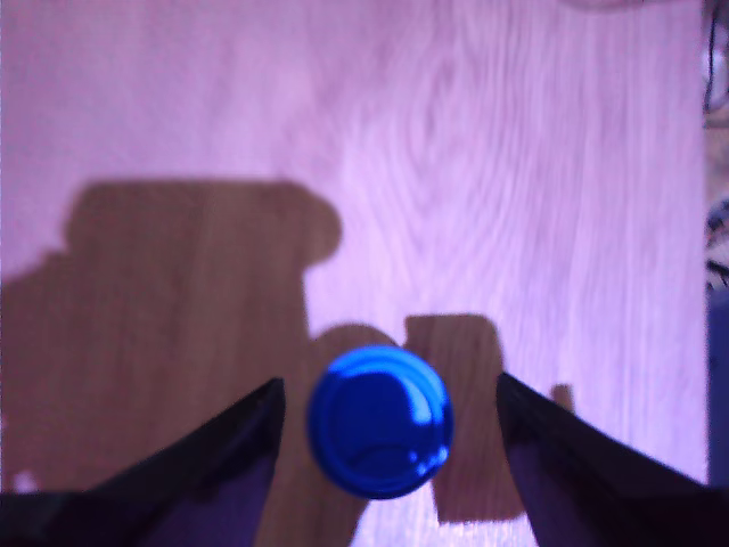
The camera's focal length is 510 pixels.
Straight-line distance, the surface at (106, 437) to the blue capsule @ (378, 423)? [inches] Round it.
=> Close to 4 in.
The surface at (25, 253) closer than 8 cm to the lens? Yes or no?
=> no
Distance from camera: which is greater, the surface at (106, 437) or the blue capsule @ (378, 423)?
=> The surface at (106, 437) sits farther back.
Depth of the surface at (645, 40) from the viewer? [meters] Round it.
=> Its depth is about 0.19 m.
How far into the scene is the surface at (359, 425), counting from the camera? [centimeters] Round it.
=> It's roughly 13 cm from the lens.
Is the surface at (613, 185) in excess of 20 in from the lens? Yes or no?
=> no
